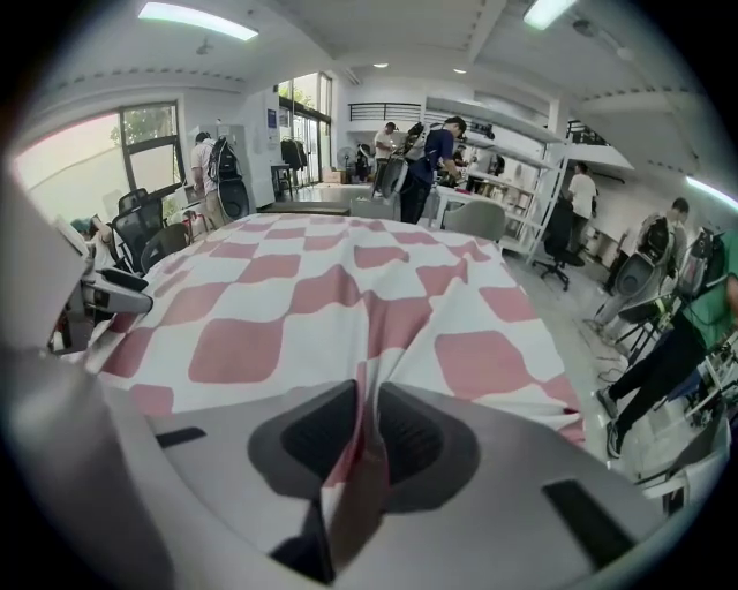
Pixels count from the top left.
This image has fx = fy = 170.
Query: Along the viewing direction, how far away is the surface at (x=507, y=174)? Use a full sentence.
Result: Measured from the camera, the surface at (x=507, y=174) is 386 centimetres away.
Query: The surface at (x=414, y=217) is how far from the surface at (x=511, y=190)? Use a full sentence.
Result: Taking depth into account, the surface at (x=511, y=190) and the surface at (x=414, y=217) are 432 centimetres apart.
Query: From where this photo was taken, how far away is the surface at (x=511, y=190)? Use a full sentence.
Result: In this image, the depth of the surface at (x=511, y=190) is roughly 348 centimetres.
